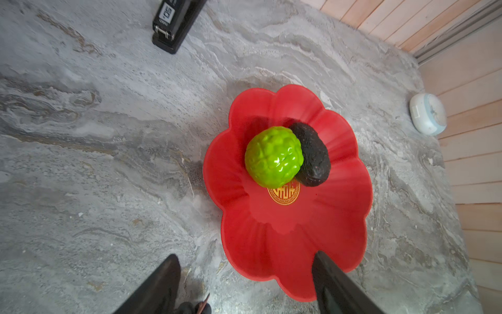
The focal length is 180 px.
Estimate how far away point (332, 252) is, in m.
0.24
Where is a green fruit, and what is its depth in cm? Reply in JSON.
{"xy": [272, 157], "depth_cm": 19.7}
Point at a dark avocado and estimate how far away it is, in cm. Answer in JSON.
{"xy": [312, 174], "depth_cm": 23.6}
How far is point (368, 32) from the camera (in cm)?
50.5
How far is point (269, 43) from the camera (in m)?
0.32
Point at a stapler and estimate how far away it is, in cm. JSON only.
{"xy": [176, 14], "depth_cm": 22.2}
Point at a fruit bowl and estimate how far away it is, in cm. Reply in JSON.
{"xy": [285, 223], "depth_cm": 25.9}
